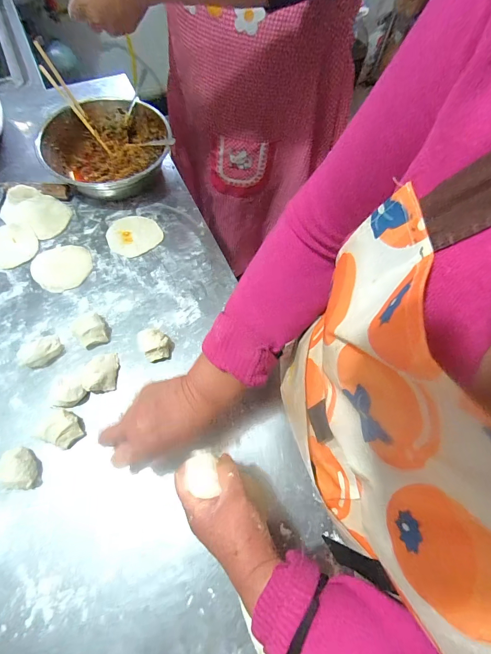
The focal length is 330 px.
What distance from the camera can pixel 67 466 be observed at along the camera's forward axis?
0.47 meters

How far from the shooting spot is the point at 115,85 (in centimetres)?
80.2

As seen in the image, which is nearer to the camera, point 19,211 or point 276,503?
point 276,503

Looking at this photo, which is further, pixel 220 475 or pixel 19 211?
pixel 19 211

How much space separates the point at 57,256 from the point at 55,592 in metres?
0.50

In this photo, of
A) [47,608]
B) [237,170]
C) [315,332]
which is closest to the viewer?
[315,332]

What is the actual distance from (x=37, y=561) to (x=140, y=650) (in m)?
0.16

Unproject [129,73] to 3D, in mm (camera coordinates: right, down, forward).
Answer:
(-546, -1201, 1560)

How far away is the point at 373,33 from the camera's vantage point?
198.7 centimetres

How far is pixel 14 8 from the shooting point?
1007 mm

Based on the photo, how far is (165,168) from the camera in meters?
0.71

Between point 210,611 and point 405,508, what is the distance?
0.37 m

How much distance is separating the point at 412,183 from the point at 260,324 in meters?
0.20

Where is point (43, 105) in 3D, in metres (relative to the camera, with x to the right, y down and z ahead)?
(-0.458, -0.501, 0.746)

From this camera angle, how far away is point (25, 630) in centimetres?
39.1

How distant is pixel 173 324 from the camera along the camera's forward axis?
22.60 inches

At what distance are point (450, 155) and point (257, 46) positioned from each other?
1.904 feet

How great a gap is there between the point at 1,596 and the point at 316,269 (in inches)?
20.88

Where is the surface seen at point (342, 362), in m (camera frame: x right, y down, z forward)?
(0.064, 0.023, 0.222)

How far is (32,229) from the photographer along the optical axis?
2.035 feet

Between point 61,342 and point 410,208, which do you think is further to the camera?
point 61,342

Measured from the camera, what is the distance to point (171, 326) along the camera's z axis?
0.57 metres

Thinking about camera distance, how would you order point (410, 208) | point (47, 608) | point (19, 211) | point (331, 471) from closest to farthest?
point (410, 208) < point (331, 471) < point (47, 608) < point (19, 211)
